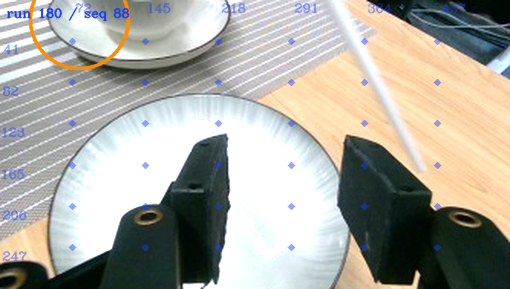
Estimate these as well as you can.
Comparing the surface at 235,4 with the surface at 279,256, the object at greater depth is the surface at 235,4.
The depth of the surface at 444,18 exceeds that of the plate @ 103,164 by 61.5 in.
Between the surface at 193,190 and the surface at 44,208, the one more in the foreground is the surface at 193,190.
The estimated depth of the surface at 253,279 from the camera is 8.0 in.
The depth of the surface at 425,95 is 14.0 in.
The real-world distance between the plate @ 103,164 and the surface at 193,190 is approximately 6.9 in.
